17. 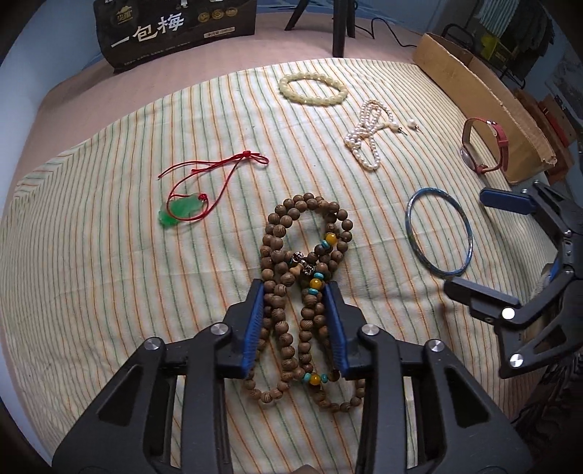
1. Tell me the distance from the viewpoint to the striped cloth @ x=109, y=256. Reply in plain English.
It's about 4.3 inches away.
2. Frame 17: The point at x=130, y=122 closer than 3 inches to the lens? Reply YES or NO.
NO.
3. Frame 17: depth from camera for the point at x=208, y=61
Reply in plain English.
Looks like 7.8 inches.
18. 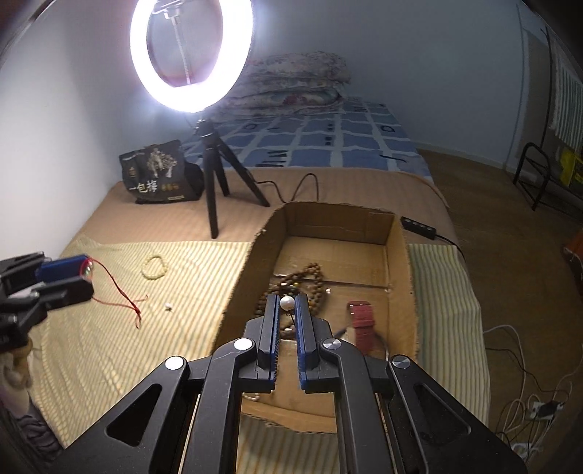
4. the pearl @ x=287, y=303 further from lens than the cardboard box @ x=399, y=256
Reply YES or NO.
NO.
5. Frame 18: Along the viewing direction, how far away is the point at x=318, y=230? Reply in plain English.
Somewhere near 12.7 inches.
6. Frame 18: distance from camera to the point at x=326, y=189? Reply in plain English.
Somewhere near 17.1 inches.
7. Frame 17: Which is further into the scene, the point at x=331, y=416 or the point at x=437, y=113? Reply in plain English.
The point at x=437, y=113 sits farther back.
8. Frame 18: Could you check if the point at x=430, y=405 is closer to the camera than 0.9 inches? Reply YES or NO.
NO.
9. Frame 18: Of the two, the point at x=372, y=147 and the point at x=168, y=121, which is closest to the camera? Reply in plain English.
Looks like the point at x=372, y=147.
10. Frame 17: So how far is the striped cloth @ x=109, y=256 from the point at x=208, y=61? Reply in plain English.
I get 9.3 inches.
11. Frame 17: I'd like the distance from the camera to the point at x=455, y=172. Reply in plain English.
Approximately 6.3 inches.
